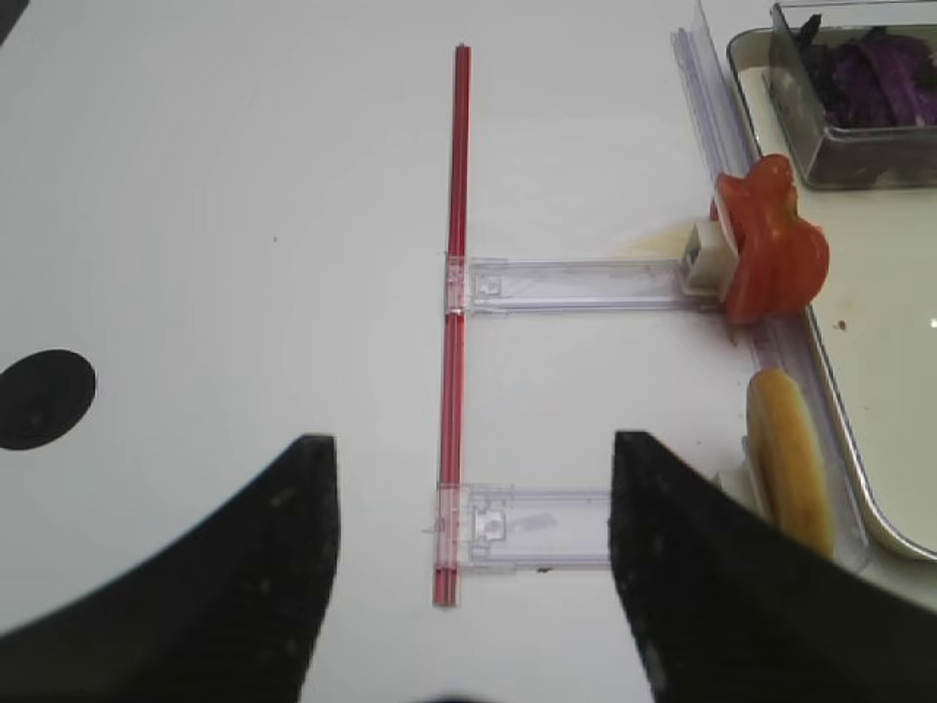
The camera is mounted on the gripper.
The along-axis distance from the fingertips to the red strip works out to 257 millimeters.
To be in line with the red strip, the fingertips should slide 7 millimeters left.
